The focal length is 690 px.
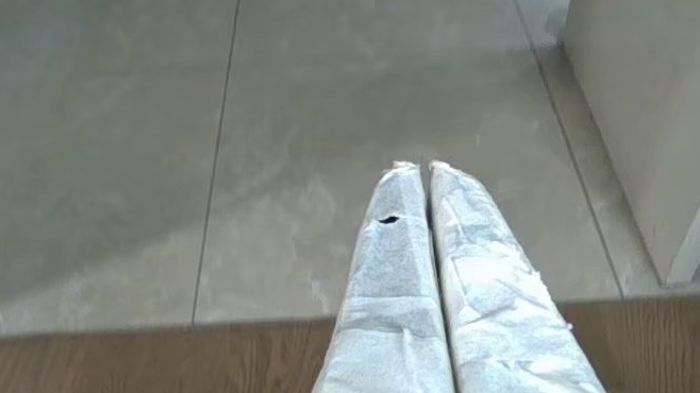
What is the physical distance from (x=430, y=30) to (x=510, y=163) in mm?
424

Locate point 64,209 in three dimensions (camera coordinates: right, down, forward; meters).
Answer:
(-0.469, 0.023, 1.149)

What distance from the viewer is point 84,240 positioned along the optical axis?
1.101 m

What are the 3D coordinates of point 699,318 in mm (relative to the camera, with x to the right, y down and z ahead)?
(486, 170, 951)

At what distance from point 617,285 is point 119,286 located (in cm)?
73.1

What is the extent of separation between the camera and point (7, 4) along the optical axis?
161.9 centimetres

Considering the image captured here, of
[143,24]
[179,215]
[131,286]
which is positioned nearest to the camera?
[131,286]

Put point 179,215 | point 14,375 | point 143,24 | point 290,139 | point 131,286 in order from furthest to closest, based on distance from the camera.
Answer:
point 143,24 → point 290,139 → point 179,215 → point 131,286 → point 14,375

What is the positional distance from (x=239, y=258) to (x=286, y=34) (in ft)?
1.983

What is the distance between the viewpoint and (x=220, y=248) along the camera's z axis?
1.080 meters

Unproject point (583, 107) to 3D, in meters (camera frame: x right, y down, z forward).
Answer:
(0.429, -0.162, 1.279)

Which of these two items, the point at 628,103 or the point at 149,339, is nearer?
the point at 149,339

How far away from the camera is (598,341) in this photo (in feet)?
3.059

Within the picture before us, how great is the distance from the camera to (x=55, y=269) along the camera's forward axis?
1061mm

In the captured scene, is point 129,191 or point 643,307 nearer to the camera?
point 643,307

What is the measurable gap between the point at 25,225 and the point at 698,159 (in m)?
1.001

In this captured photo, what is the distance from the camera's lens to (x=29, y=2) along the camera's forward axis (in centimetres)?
162.3

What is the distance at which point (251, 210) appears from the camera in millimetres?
1132

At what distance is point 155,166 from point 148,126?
11.2 cm

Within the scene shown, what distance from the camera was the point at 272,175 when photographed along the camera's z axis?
3.890ft

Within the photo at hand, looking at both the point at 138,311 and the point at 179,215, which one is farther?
the point at 179,215

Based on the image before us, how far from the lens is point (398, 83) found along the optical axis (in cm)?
135.3

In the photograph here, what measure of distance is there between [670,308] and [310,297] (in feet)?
1.679
